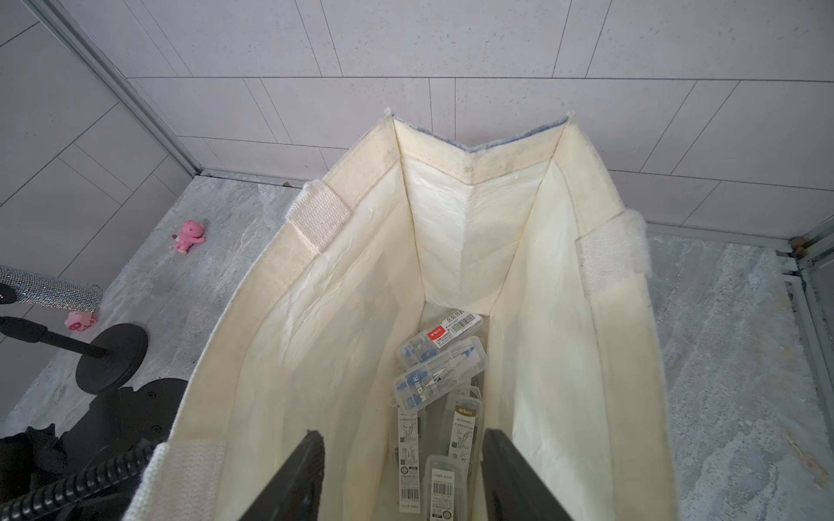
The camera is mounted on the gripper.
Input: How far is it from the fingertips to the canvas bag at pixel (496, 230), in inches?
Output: roughly 8.5 inches
